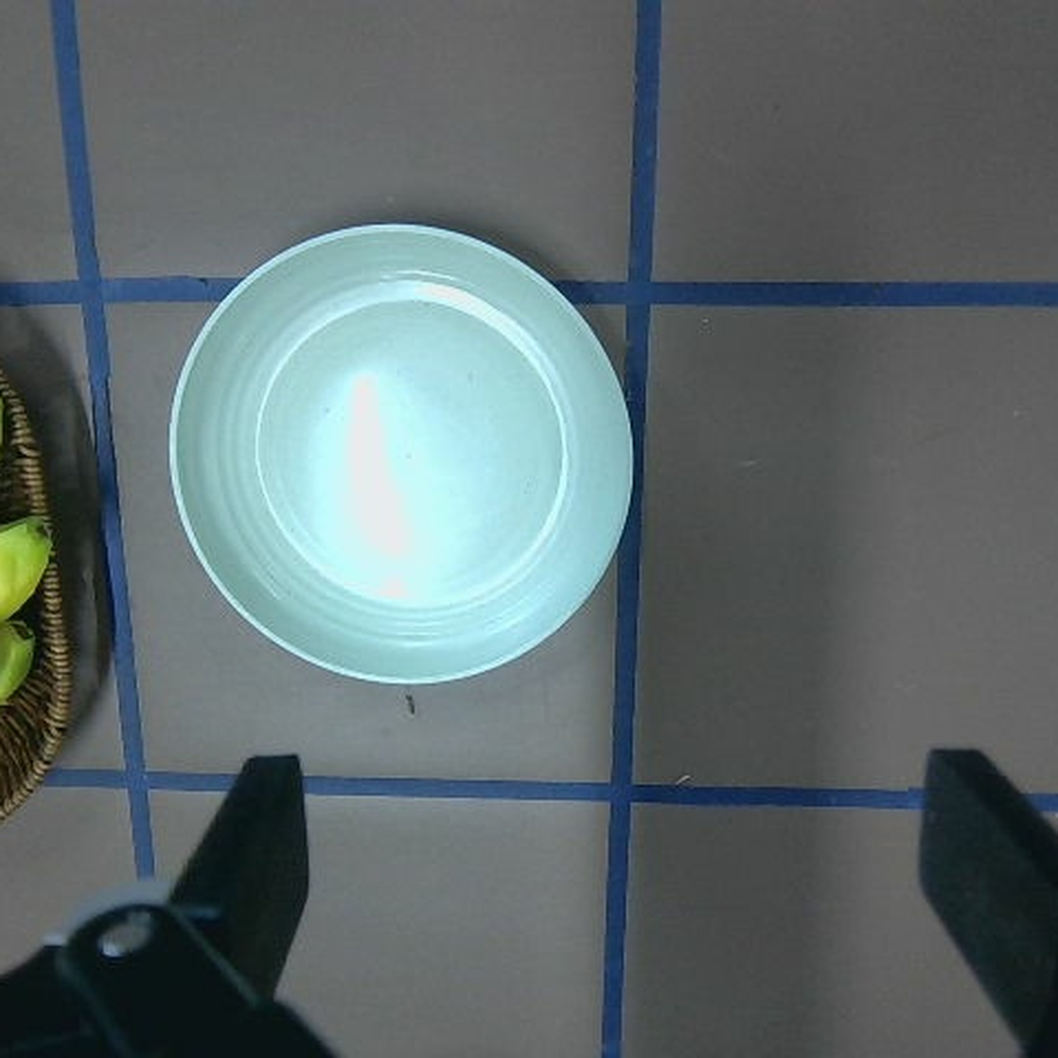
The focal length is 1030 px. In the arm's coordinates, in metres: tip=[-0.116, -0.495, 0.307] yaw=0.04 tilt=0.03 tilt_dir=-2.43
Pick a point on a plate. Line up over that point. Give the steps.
Plate: at (400, 439)
Spot straight below the gripper: (595, 465)
Error right in the picture: about -0.086 m
Error up in the picture: about 0.010 m
Picture right, in the arm's axes = (cos(yaw), sin(yaw)) = (cos(0.04), sin(0.04)) = (0.999, 0.040)
Picture up, in the arm's axes = (-sin(yaw), cos(yaw)) = (-0.040, 0.999)
Move = error right * picture right + error up * picture up = -0.086 * (0.999, 0.040) + 0.010 * (-0.040, 0.999) = (-0.086, 0.007) m
Target = tip + move = (-0.116, -0.495) + (-0.086, 0.007) = (-0.202, -0.488) m
Distance to move = sqrt((-0.086)^2 + 0.007^2) = 0.086 m
Lined up before the move (within 0.02 m)? 0.086 >= 0.02, so no
